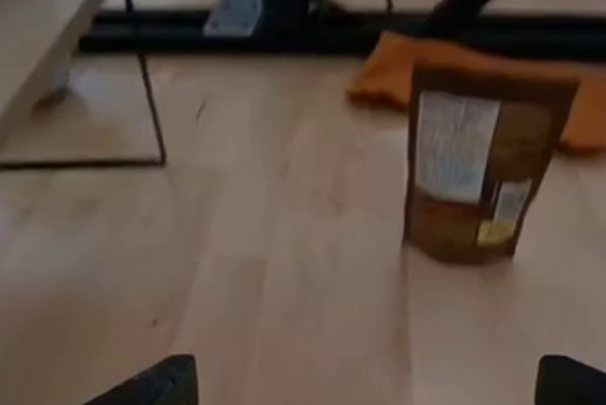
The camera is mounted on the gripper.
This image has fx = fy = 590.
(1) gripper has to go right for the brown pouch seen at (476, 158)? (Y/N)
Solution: Y.
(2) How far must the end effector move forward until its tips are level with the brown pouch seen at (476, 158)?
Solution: 0.221 m forward.
